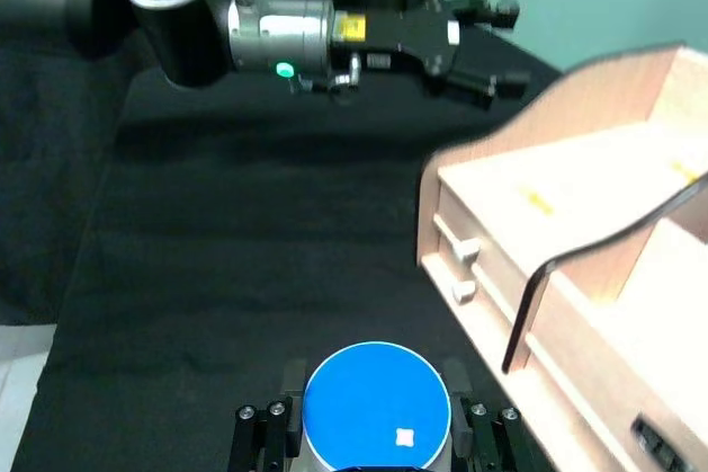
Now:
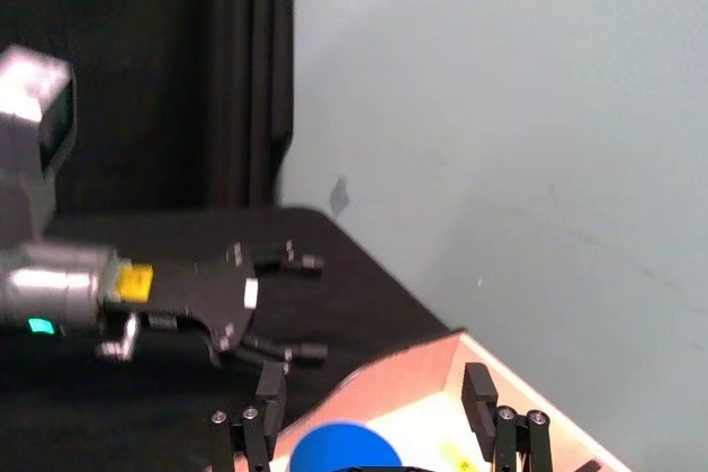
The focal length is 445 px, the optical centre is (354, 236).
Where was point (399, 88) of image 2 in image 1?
out of view
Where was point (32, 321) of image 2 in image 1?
[278, 66]
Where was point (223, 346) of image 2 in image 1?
[435, 72]
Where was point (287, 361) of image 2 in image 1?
[492, 85]
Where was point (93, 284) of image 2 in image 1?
[323, 27]
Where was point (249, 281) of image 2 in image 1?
[450, 23]
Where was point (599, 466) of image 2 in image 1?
out of view
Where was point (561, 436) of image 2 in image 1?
out of view
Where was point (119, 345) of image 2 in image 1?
[348, 75]
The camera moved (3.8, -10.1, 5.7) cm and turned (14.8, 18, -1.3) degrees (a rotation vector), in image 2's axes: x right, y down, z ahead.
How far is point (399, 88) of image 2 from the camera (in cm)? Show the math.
Match in image 1: out of view, so can't triangulate
Depth ~ 60.1 cm
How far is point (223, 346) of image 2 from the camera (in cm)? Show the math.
Match in image 1: (435, 72)
Lens distortion: small
With the camera's turn undone = (435, 72) rotated by (-14.8, -18, 1.3) degrees = (295, 195)
Shift in y = 195 - 346 = -151 px
Pixels from centre = 195 - 236 = -41 px
Depth = (focal length * move down - pixels from centre * move ahead) / shift = (445 * (-10.1) - (-41) * 5.7) / (-151) = (-4494.5 - (-233.7)) / (-151) = -4260.8 / (-151) = 28.2 cm
